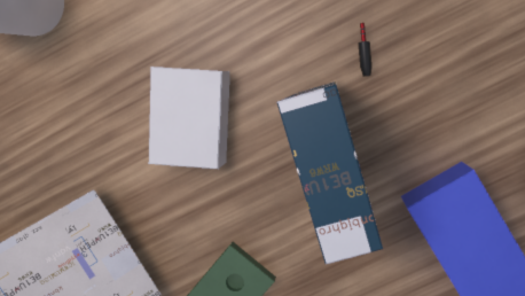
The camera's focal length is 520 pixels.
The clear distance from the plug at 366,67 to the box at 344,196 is 0.8 inches.
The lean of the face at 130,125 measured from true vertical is 90°.
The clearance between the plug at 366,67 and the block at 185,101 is 3.9 inches.
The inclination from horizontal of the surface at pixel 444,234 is 0°.
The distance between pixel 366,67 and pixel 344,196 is 6.2 inches.
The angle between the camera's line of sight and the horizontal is 79°.
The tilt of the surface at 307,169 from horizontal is 0°.
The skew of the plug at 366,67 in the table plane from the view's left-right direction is 83°.
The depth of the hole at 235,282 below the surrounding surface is 0.2 inches.
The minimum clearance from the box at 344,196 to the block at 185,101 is 2.1 inches.
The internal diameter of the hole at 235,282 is 0.6 inches.
